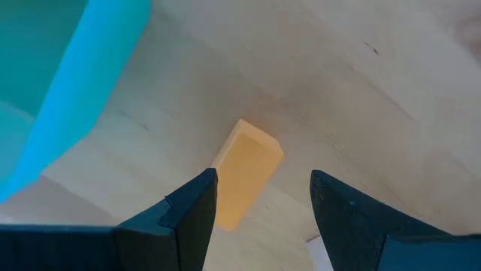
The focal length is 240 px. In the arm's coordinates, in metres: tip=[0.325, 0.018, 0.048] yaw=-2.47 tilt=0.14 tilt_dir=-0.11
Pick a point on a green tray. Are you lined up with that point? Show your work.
Green tray: pixel (68, 90)
Going straight down, the gripper lands at: (265, 157)
Offset right in the image ~ -0.086 m
Offset up in the image ~ 0.040 m
Image right, in the arm's axes = (cos(yaw), sin(yaw)) = (cos(-2.47), sin(-2.47)) = (-0.783, -0.622)
Image up, in the arm's axes = (-sin(yaw), cos(yaw)) = (0.622, -0.783)
Move = offset right * image right + offset up * image up = -0.086 * (-0.783, -0.622) + 0.040 * (0.622, -0.783) = (0.092, 0.022) m
New position = tip + move = (0.325, 0.018) + (0.092, 0.022) = (0.417, 0.040) m
Length of the move = sqrt(0.092**2 + 0.022**2) = 0.095 m
Lined up (within 0.02 m)? 0.095 >= 0.02, so no
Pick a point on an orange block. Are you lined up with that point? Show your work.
Orange block: pixel (246, 170)
Going straight down, the gripper lands at: (265, 157)
Offset right in the image ~ -0.012 m
Offset up in the image ~ -0.008 m
Image right, in the arm's axes = (cos(yaw), sin(yaw)) = (cos(-2.47), sin(-2.47)) = (-0.783, -0.622)
Image up, in the arm's axes = (-sin(yaw), cos(yaw)) = (0.622, -0.783)
Move = offset right * image right + offset up * image up = -0.012 * (-0.783, -0.622) + (-0.008) * (0.622, -0.783) = (0.004, 0.014) m
New position = tip + move = (0.325, 0.018) + (0.004, 0.014) = (0.329, 0.032) m
Length of the move = sqrt(0.004**2 + 0.014**2) = 0.015 m
Lined up (within 0.02 m)? 0.015 < 0.02, so yes
